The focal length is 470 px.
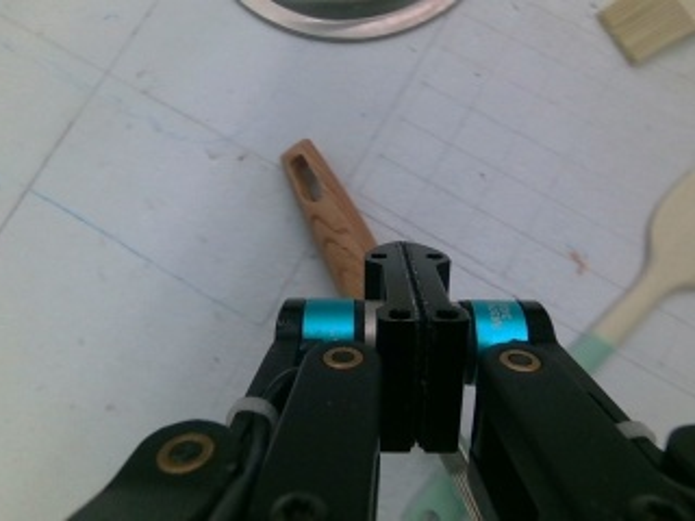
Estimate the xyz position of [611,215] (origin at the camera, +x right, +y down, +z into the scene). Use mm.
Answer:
(113, -19, 198)

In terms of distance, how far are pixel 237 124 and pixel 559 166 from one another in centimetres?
14.4

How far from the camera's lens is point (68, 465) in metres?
0.198

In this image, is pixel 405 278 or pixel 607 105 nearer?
pixel 405 278

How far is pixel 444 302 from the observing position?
0.078m

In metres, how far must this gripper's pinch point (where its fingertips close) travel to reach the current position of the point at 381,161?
0.108

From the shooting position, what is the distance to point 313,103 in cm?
21.5

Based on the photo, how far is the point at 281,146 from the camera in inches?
8.37

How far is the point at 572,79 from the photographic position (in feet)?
0.683

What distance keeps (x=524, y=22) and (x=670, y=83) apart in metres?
0.070

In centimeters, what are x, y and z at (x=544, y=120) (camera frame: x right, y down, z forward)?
(8.7, -6.2, 20.6)

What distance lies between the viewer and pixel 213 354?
0.201 m

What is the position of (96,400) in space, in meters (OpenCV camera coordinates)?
(-0.106, 0.059, 0.201)

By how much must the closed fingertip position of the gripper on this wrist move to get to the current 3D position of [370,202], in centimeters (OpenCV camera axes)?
(-0.2, -3.2, 9.3)

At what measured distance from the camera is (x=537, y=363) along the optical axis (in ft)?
0.219

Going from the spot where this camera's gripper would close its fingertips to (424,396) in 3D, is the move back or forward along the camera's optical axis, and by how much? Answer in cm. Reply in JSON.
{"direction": "back", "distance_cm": 3.7}

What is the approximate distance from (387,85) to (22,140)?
0.171 meters

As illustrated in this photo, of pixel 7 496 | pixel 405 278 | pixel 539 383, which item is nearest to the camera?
pixel 539 383

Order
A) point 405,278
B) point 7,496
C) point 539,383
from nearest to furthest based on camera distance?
point 539,383
point 405,278
point 7,496

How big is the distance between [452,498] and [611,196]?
0.466 feet

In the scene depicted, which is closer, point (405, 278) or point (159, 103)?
point (405, 278)

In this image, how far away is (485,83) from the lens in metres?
0.211

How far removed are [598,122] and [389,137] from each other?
3.62 inches

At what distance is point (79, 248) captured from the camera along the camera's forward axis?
8.32 inches

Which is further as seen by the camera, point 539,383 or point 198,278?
point 198,278

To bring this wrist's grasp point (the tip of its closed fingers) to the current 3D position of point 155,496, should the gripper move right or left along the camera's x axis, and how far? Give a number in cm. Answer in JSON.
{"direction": "left", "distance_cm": 3.2}

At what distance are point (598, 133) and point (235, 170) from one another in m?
0.161
